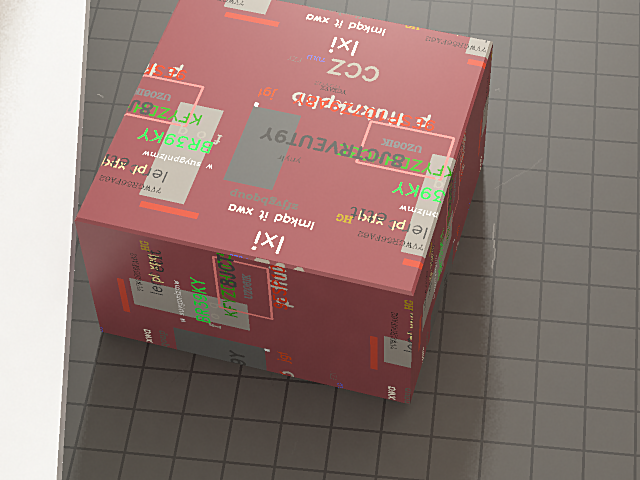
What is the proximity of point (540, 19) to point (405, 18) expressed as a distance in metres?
0.05

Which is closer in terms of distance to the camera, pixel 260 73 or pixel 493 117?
pixel 260 73

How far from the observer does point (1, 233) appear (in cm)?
51.4

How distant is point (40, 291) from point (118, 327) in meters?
0.03

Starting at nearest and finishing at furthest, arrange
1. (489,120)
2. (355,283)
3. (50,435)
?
(355,283) < (50,435) < (489,120)

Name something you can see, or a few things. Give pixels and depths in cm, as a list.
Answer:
- box (290, 191): 45.9 cm

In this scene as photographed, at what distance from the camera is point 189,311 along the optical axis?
47.6 centimetres

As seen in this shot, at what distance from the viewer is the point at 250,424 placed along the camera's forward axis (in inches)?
18.91

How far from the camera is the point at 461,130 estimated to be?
1.544ft

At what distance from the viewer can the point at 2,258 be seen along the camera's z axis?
0.51 m

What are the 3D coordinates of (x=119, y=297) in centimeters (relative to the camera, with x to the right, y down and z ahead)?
(-5.8, 1.7, 48.1)

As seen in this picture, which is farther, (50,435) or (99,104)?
(99,104)

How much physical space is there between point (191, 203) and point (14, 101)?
0.376 ft

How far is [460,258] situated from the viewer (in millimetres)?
513

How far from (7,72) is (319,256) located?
0.16 m

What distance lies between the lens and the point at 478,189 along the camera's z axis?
0.53 m

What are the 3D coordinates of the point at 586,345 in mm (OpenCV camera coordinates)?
(78, 31, 493)

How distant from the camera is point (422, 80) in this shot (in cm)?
48.2
